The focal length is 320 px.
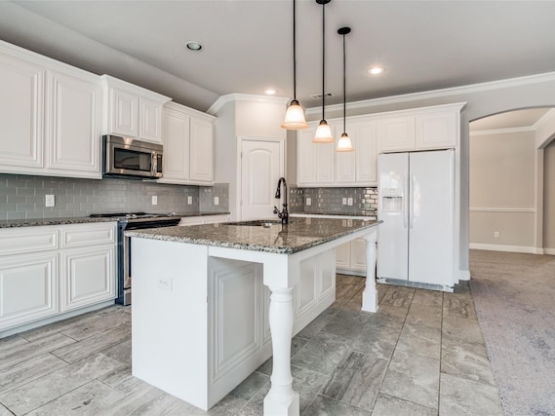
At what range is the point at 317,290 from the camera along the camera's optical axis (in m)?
3.04

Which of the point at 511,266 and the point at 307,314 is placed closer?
the point at 307,314

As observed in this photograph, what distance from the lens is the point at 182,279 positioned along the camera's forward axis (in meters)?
1.73

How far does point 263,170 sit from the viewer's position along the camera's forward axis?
4.85m

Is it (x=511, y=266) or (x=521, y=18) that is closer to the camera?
(x=521, y=18)

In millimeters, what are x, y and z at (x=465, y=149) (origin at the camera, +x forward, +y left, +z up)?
(4506, -2573, 801)

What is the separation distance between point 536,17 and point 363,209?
119 inches

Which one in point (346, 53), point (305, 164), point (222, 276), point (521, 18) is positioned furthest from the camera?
point (305, 164)

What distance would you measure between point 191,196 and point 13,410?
3.53 metres

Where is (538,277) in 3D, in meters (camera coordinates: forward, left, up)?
(4.81, -3.79, -1.01)

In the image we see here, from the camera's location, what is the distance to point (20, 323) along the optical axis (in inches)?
97.7

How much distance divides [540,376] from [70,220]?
3678 millimetres

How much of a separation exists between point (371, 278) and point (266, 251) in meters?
2.05

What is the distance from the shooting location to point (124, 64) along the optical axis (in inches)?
136

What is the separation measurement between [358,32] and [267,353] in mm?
2863

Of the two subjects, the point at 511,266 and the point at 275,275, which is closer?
the point at 275,275

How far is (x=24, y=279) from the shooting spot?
2.49m

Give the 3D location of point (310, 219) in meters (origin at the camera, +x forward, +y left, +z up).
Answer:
(3.28, -0.33, -0.12)

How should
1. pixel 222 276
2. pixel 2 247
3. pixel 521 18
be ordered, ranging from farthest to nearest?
pixel 521 18, pixel 2 247, pixel 222 276

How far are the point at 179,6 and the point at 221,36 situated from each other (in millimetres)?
556

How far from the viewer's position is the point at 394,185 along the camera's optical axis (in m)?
4.21

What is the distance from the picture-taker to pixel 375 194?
16.6 ft

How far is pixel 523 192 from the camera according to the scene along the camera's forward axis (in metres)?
6.96
